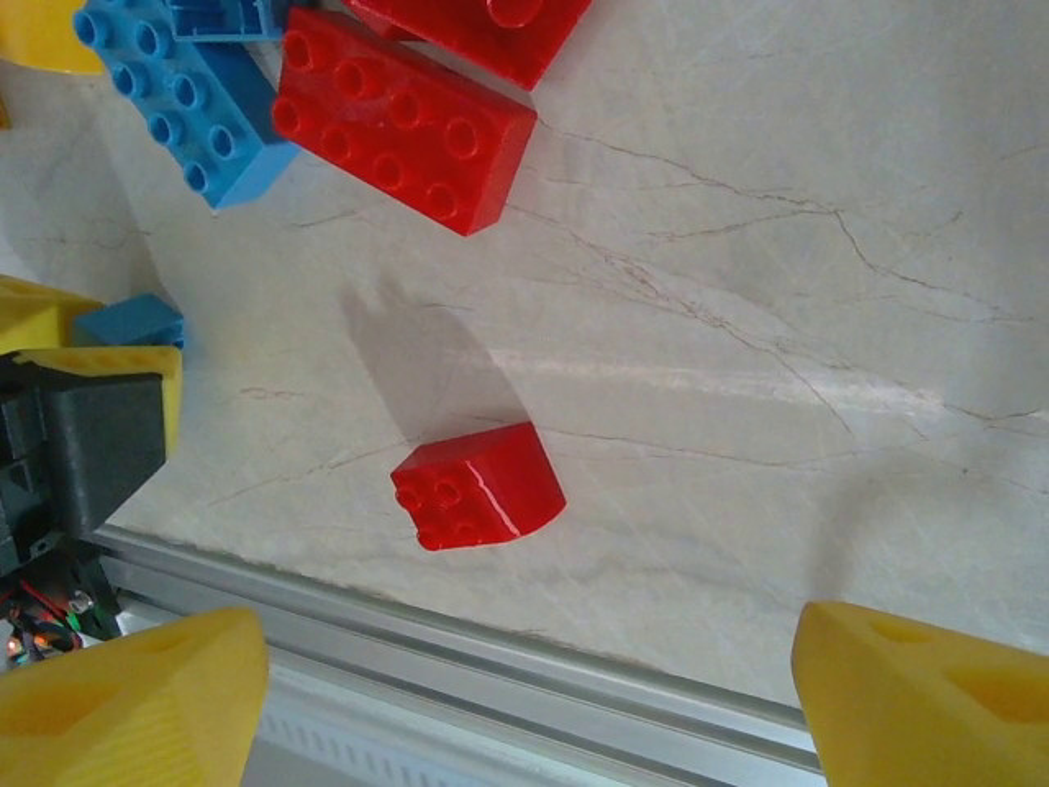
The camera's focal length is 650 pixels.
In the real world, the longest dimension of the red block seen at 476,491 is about 5 cm.
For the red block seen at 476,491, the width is 3 cm.
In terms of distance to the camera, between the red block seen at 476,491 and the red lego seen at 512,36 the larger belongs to the red block.
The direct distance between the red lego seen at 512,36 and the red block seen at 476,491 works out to 12 cm.
